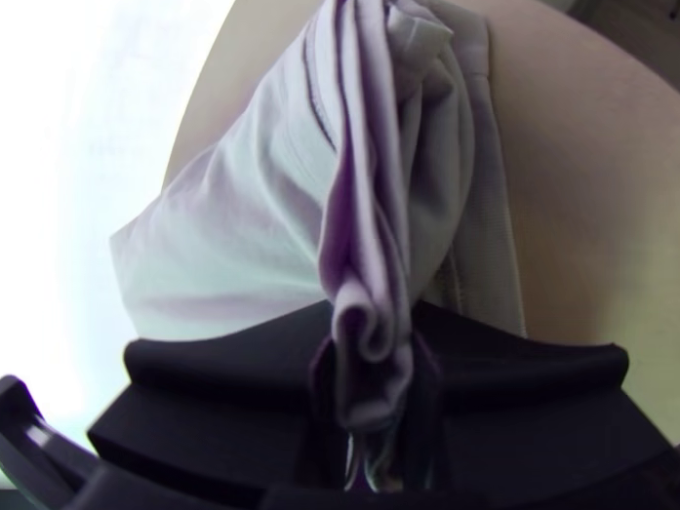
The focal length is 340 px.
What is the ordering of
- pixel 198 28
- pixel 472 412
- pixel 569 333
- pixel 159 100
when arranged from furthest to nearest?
1. pixel 159 100
2. pixel 198 28
3. pixel 569 333
4. pixel 472 412

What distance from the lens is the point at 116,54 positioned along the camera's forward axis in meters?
0.211

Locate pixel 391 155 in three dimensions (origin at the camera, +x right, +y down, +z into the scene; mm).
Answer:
(13, -25, 82)

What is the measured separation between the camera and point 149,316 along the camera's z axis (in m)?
0.228

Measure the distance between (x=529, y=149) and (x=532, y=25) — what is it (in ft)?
0.141

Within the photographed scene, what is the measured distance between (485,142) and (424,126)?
0.020 meters

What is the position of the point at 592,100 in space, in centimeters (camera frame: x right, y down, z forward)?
(7.2, -4.3, 6.8)

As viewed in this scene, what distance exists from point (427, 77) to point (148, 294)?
234mm

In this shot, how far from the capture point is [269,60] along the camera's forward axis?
164 millimetres

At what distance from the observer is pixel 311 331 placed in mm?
68

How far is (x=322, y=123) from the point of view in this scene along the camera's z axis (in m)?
0.094

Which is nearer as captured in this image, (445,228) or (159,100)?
(445,228)

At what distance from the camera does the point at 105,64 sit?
0.692ft

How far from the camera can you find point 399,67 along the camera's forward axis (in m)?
0.081

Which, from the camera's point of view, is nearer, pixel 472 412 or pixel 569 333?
pixel 472 412

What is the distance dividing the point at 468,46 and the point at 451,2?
2.4cm

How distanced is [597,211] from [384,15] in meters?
0.084

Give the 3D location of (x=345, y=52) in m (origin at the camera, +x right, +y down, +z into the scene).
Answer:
(0.000, -0.057, 0.082)

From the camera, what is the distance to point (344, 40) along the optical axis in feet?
0.268

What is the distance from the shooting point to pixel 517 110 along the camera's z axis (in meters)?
0.085

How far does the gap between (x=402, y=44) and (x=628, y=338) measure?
4.31 inches

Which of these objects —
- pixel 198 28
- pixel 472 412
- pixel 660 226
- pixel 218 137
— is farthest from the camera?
pixel 198 28
